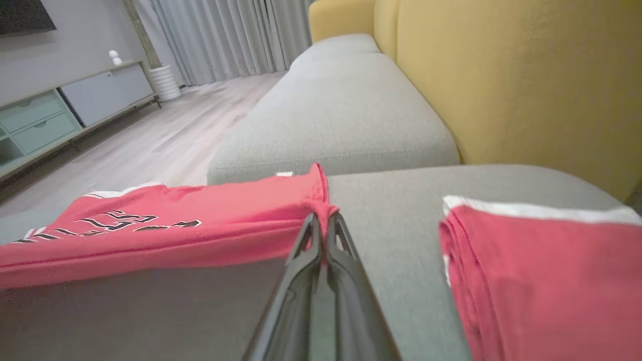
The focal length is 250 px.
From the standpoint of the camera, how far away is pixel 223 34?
312.2 centimetres

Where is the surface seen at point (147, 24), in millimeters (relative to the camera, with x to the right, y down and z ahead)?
(-2107, -2129, 2871)

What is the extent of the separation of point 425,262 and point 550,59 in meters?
0.348

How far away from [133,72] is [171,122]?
76.0 cm

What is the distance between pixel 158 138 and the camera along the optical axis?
1.841 meters

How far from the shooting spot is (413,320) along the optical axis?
0.175 m

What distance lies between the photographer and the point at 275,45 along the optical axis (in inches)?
123.56

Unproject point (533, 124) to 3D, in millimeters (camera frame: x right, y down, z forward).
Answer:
(330, -118, 373)

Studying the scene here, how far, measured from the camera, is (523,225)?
17.7 centimetres

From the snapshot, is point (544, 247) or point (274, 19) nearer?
point (544, 247)

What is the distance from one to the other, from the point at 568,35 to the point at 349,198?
1.161ft

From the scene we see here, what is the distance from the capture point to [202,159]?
1397 millimetres

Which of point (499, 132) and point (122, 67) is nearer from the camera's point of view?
point (499, 132)

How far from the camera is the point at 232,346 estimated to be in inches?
6.93

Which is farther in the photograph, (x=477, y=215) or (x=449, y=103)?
(x=449, y=103)

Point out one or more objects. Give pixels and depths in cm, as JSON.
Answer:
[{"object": "low cabinet", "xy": [75, 111], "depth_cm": 178.9}, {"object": "folded red garment", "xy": [541, 271], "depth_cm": 14.5}]

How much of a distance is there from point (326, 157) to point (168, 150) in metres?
1.543

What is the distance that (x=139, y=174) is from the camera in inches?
54.72
